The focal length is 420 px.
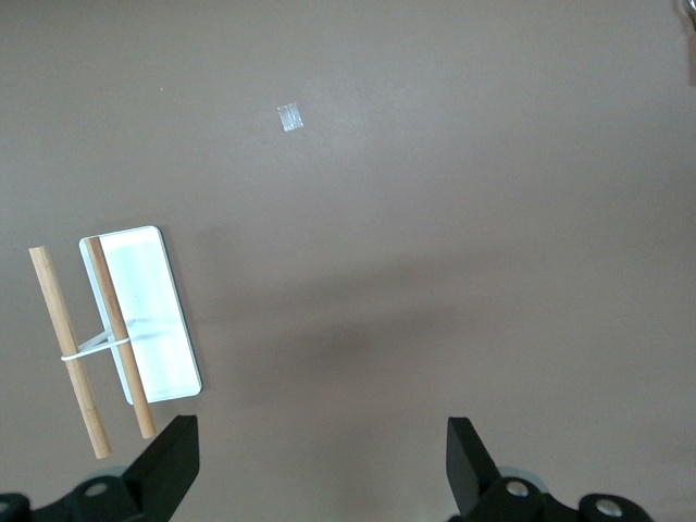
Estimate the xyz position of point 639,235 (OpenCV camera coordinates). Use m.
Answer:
(0.386, -0.041, 0.559)

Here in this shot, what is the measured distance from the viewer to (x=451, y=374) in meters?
0.594

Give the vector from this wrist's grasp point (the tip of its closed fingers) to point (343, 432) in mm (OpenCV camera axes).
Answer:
(-2, 179, 445)

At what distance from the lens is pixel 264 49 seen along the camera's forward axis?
20.33 inches

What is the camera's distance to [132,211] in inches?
21.70

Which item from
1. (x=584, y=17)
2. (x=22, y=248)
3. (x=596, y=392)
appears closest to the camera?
(x=584, y=17)

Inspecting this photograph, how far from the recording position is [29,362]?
0.587 m

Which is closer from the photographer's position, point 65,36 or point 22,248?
point 65,36

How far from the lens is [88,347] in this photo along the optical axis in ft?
1.544

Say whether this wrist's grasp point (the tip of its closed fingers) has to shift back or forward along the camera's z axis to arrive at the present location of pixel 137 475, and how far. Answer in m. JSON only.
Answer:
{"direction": "back", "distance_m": 0.051}

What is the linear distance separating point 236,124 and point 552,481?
67.8 cm

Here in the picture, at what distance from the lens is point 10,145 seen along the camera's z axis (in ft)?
1.757

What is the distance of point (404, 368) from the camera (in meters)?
0.592

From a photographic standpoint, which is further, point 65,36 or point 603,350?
point 603,350

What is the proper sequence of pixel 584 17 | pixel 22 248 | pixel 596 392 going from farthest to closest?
pixel 596 392, pixel 22 248, pixel 584 17

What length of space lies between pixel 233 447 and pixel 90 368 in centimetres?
23.1

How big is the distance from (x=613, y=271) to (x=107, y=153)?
688mm

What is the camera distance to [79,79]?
0.522 m

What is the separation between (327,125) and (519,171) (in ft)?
0.831

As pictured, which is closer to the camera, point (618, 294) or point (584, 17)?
point (584, 17)

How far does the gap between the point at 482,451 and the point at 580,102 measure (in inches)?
21.37

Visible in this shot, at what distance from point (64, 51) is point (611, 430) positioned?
89.6 cm

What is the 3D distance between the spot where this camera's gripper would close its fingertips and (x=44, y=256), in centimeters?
40.7

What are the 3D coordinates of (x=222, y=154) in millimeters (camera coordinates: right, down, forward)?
(-165, -142, 539)

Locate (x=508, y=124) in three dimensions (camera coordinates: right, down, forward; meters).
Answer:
(0.200, -0.179, 0.533)

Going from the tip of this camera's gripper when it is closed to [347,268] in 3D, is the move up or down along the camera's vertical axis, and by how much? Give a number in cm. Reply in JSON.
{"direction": "up", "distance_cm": 5.9}

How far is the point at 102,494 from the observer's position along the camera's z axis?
101 millimetres
